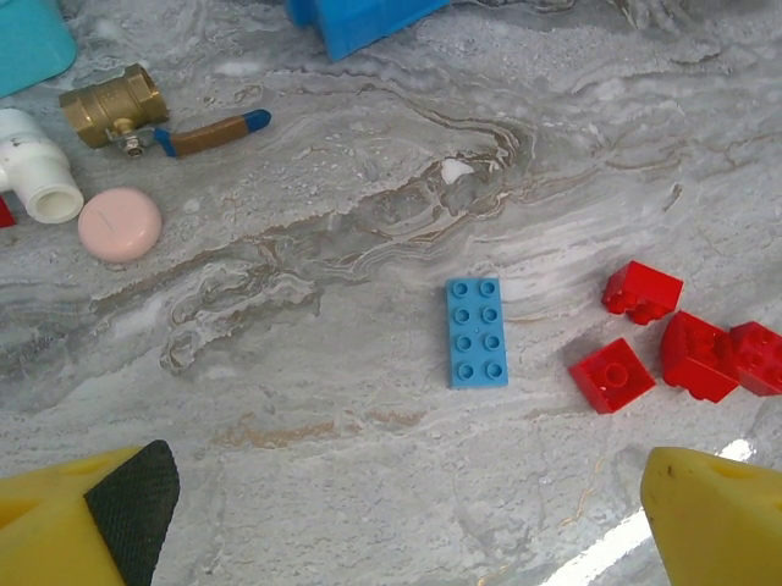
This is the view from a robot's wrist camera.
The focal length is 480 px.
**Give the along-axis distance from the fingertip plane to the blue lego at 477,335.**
Roughly 0.172 meters.

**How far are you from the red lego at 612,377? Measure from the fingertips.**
Roughly 0.217 meters.

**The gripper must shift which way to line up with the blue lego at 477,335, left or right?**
Right.

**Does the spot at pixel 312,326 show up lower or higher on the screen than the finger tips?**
Higher.

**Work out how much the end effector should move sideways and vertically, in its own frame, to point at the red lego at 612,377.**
0.120 meters to the right, then 0.089 meters down.

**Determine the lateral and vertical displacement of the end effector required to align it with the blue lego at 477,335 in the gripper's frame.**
0.043 meters to the right, then 0.070 meters down.

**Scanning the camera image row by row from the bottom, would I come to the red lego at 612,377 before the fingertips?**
No.

